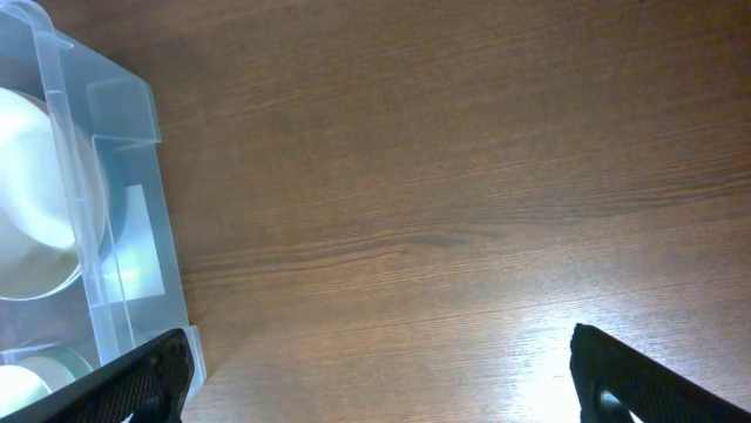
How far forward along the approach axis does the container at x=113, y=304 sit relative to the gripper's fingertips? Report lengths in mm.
166
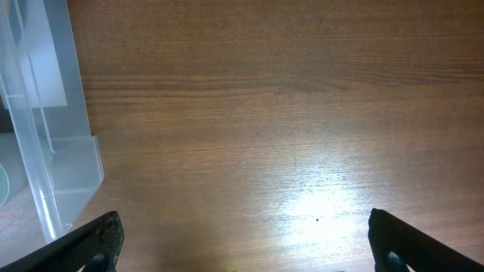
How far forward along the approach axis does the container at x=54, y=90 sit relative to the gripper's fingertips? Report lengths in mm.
215
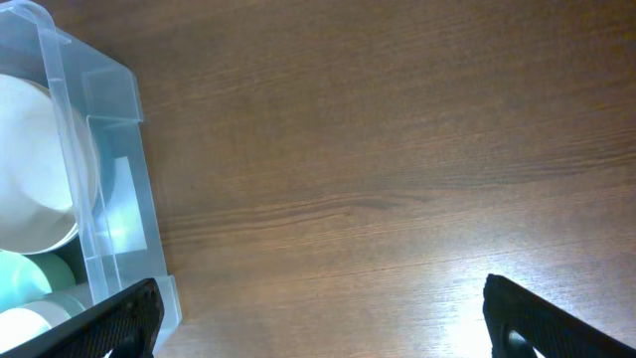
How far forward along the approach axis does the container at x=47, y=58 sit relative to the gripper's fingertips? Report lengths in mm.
228
